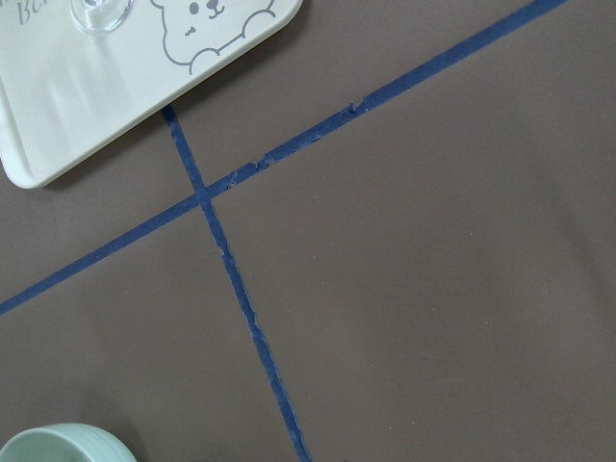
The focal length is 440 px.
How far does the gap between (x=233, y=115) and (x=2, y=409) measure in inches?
14.08

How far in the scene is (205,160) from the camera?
0.339m

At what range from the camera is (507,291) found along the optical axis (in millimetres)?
268

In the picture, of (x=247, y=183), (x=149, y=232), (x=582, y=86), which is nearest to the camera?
(x=582, y=86)

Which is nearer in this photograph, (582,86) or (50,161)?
(582,86)

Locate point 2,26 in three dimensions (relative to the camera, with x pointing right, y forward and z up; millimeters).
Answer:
(-286, 411, 189)

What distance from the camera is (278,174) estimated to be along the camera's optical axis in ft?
1.045

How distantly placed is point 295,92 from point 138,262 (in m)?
0.185

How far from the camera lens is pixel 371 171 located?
0.296 metres

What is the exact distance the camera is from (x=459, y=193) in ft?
0.910

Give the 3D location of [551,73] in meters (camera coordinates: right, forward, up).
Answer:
(0.141, 0.259, 0.091)

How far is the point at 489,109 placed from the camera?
271 millimetres

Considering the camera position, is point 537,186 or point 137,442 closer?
point 537,186

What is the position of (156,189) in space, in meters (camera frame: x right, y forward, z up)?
(-0.122, 0.355, 0.032)

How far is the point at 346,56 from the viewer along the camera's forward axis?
0.987 ft

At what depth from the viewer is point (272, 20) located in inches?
12.39

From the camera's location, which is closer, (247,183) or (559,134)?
(559,134)

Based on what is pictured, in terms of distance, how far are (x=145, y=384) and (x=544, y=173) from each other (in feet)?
1.078

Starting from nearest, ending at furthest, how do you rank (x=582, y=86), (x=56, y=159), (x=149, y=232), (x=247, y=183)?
1. (x=582, y=86)
2. (x=247, y=183)
3. (x=149, y=232)
4. (x=56, y=159)

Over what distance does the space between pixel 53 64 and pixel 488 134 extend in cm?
36.5

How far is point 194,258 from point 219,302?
40mm

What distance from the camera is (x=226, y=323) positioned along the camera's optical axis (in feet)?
1.097

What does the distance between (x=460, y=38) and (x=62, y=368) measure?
0.410 metres
